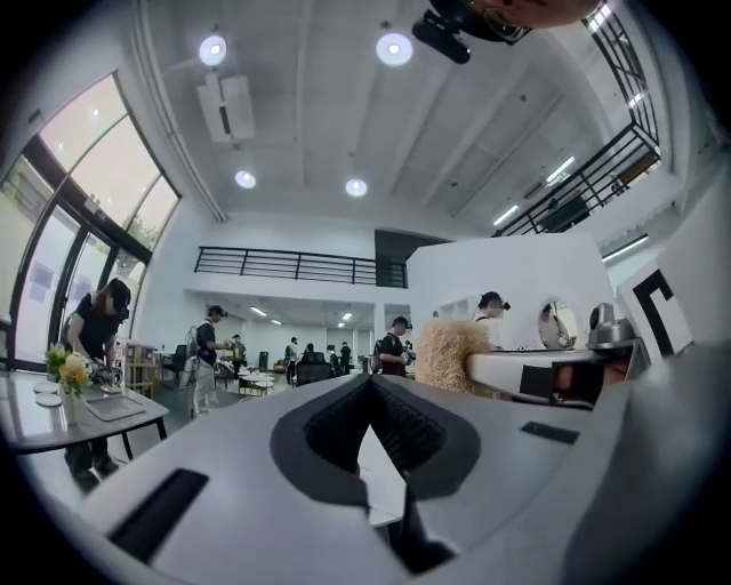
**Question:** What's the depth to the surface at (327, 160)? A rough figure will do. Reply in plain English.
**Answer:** Looks like 3.7 m.

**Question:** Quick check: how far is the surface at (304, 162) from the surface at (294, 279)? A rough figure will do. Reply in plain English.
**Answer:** That's roughly 3.0 m.

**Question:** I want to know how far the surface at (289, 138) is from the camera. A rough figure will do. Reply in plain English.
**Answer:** I'd say 3.0 m.

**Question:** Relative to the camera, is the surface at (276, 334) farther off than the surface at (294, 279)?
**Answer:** yep

